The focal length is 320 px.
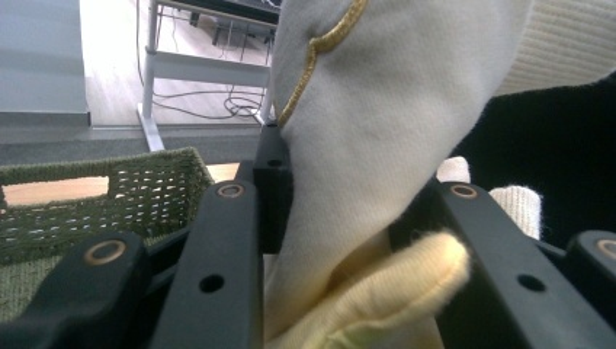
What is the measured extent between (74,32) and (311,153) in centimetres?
169.3

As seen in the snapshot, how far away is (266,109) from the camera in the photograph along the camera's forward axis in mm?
2228

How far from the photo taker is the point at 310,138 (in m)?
0.077

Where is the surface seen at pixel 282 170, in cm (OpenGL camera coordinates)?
(-0.6, 0.1, -8.0)

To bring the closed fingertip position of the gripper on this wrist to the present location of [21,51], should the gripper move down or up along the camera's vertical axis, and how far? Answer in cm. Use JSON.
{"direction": "up", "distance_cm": 48.2}

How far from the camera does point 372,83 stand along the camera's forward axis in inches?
2.76

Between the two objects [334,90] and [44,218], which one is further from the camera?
[44,218]

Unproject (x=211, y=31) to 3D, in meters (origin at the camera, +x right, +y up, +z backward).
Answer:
(-1.076, 1.596, -3.494)

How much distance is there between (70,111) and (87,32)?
1.449m

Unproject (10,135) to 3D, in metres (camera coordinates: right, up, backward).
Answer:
(-1.266, 0.165, -1.334)

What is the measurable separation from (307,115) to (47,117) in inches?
71.30

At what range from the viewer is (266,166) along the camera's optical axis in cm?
8.1

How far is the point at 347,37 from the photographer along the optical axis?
2.80 inches

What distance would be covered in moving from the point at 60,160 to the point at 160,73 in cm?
68.0

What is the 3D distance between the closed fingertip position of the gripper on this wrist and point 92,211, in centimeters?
32.8

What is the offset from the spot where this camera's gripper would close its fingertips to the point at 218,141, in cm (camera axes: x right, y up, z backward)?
(-53.7, 19.2, -177.1)

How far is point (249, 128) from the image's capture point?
214.3 cm

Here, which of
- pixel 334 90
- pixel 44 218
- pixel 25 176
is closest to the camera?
pixel 334 90

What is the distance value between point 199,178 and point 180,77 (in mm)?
1657

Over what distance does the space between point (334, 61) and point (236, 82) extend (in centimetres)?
207.6

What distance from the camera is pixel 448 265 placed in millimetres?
60

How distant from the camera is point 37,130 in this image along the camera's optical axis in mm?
1418

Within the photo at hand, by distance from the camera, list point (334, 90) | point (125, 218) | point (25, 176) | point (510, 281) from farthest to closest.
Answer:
1. point (125, 218)
2. point (25, 176)
3. point (334, 90)
4. point (510, 281)

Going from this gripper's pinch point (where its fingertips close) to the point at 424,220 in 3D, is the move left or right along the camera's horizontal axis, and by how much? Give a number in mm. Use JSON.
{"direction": "right", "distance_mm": 27}

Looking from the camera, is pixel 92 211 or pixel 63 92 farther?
pixel 63 92

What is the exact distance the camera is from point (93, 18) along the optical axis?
2774mm

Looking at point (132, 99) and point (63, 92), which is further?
point (132, 99)
